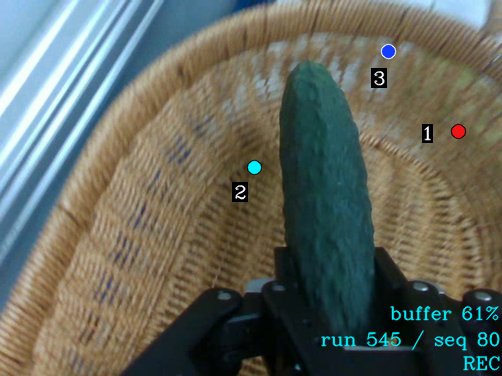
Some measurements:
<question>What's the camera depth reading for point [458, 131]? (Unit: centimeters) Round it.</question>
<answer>27 cm</answer>
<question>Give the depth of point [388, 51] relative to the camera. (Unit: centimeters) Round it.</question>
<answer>27 cm</answer>
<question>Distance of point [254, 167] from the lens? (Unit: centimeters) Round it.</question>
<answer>27 cm</answer>
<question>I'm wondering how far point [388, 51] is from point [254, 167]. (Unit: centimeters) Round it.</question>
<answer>10 cm</answer>
